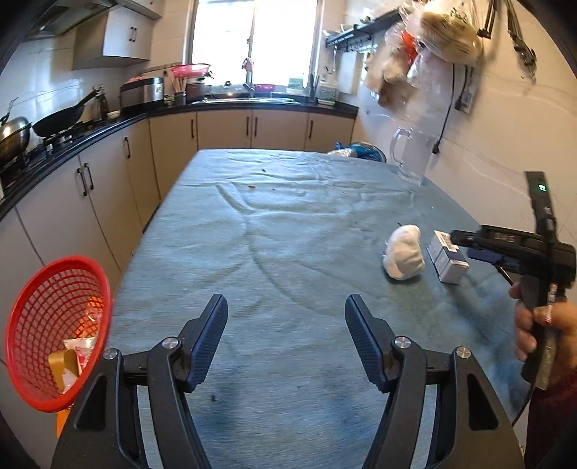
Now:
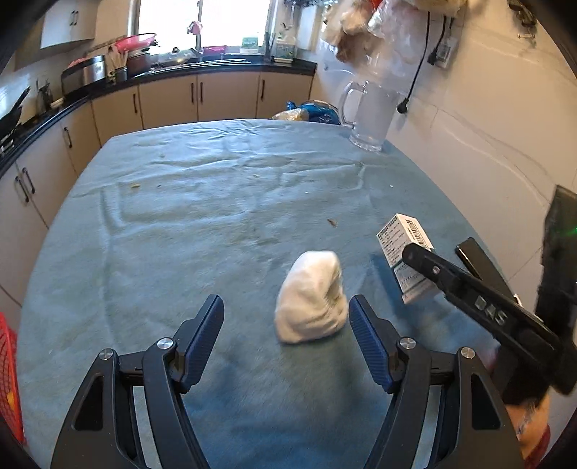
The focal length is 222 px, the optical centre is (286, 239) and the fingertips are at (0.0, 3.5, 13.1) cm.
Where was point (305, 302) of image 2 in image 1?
[409, 246]
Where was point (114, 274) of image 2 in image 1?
[258, 237]
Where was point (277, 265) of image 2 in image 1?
[375, 242]
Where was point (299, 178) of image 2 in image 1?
[373, 197]
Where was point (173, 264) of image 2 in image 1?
[306, 236]
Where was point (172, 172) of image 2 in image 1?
[280, 182]
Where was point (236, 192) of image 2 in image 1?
[334, 201]
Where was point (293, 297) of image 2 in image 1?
[400, 245]
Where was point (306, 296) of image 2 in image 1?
[409, 243]
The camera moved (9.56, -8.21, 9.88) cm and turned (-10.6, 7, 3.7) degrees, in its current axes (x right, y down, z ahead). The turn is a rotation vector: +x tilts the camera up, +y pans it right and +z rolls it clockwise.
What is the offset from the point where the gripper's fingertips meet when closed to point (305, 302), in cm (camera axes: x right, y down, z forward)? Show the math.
Same point in image 1: (409, 246)
Lens distortion: noticeable, but triangulation still works here
Corrected for the turn = (409, 246) rotated by (10.6, -7, -3.7) degrees = (376, 199)
Shift in y = 199 - 302 = -103 px
Pixels from centre = 199 - 239 = -40 px
Depth = (focal length * move down - pixels from centre * move ahead) / shift = (222 * (-8.21) - (-40) * 9.88) / (-103) = (-1822.62 - (-395.2)) / (-103) = -1427.42 / (-103) = 13.9 cm
Right of the camera = (x - centre x) * depth / focal length = (305 - 286) * 13.9 / 222 = 1.2 cm
Down from the camera = (y - centre y) * depth / focal length = (302 - 239) * 13.9 / 222 = 3.9 cm
Offset = (right, down, depth) - fingertips = (1.2, 3.9, 13.9) - (0.0, 3.5, 13.1) = (1.2, 0.4, 0.8) cm
Would closing now pinch that exact spot? maybe
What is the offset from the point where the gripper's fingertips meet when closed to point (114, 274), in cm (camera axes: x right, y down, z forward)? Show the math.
Same point in image 1: (258, 237)
Lens distortion: too large to triangulate
Depth by eye: about 16.4 cm
Right of the camera: about -16.6 cm
Down from the camera: about 3.3 cm
Offset = (right, down, depth) - fingertips = (-16.6, 3.3, 16.4) - (0.0, 3.5, 13.1) = (-16.6, -0.2, 3.3) cm
Would closing now pinch that exact spot? no
